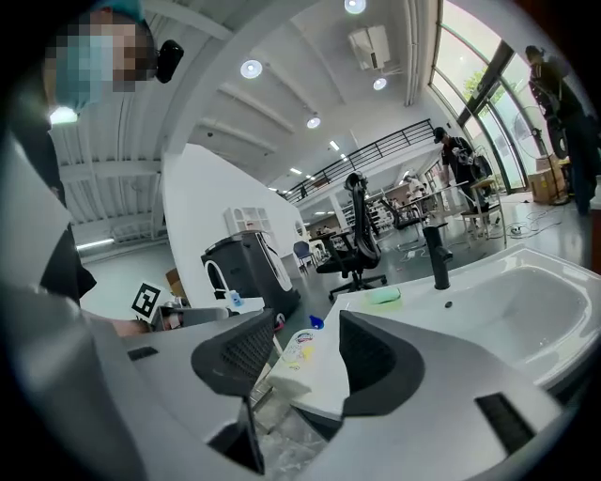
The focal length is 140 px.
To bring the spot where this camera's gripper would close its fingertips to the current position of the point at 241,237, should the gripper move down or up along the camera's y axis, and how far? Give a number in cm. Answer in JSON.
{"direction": "up", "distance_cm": 9.9}

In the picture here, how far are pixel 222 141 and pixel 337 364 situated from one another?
7257 mm

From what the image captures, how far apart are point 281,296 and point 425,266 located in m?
1.672

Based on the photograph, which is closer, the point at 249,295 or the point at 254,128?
the point at 249,295

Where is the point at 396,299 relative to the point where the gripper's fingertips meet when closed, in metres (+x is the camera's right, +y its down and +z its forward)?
(0.277, 0.113, 0.244)

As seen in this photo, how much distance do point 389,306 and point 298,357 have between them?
27.9cm

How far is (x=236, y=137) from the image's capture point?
4939mm

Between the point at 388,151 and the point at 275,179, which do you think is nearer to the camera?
the point at 388,151

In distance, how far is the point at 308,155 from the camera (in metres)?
6.661

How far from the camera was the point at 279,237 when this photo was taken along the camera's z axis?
143.81 inches

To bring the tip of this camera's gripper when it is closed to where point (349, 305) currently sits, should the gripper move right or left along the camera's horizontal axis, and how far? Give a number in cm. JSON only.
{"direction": "right", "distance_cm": 16.3}

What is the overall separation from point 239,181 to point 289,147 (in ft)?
15.348

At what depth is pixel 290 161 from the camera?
273.39 inches

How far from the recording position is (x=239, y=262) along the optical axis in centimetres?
129.2

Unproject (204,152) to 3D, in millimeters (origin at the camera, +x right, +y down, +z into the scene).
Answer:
(-2255, -2030, 2507)

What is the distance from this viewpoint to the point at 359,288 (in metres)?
1.350

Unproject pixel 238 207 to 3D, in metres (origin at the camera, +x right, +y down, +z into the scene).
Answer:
(-1.393, -0.751, 2.851)

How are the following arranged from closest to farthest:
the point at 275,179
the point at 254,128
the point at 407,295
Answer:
1. the point at 407,295
2. the point at 254,128
3. the point at 275,179

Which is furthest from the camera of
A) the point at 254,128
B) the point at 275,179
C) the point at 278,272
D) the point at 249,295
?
the point at 275,179

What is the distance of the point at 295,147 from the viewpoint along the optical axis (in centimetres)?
641.0

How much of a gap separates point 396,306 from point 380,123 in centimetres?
736.6

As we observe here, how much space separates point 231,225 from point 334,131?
643.9cm

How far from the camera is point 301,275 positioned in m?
3.335

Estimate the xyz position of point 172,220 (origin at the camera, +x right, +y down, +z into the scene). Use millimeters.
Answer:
(-1401, -231, 1182)

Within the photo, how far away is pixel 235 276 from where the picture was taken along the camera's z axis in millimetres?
1291

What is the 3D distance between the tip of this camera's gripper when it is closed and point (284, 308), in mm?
1532

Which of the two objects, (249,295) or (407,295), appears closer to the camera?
(407,295)
